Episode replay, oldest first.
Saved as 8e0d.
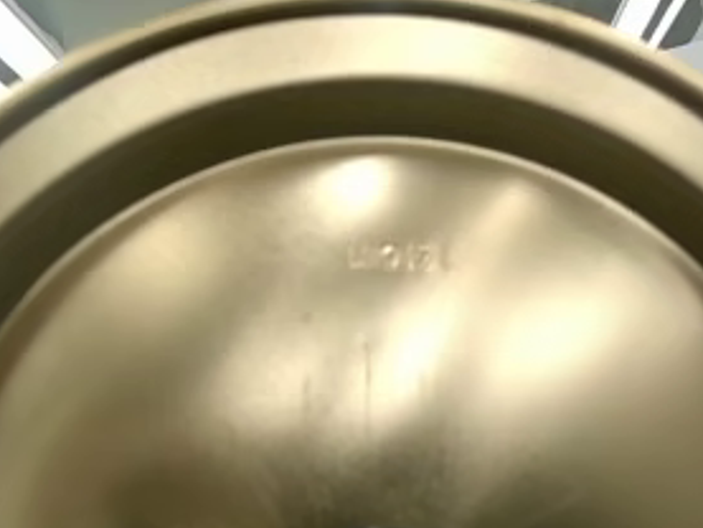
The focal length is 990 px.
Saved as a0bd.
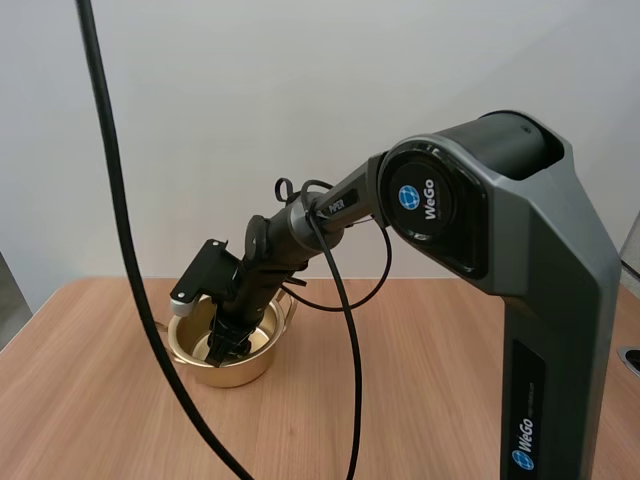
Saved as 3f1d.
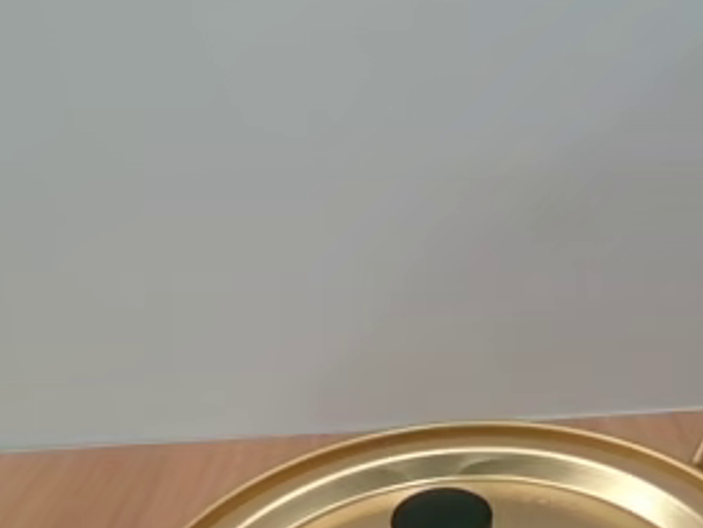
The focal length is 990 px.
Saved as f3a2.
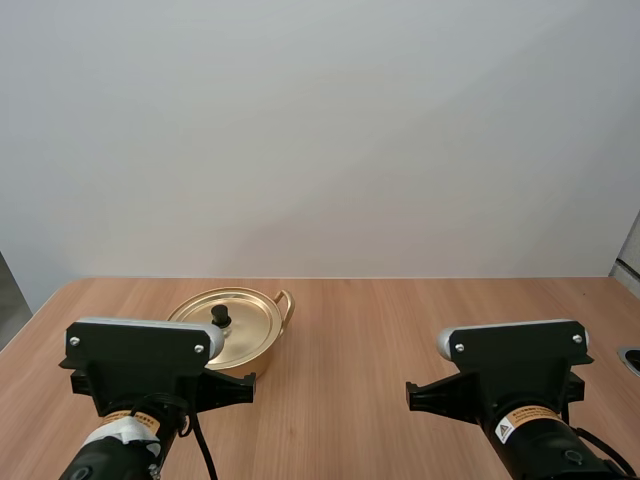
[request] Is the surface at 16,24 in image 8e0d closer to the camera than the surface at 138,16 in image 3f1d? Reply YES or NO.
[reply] NO
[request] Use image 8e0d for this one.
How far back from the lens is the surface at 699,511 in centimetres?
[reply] 13.4
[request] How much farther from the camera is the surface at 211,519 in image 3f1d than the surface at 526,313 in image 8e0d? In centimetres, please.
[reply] 13.6
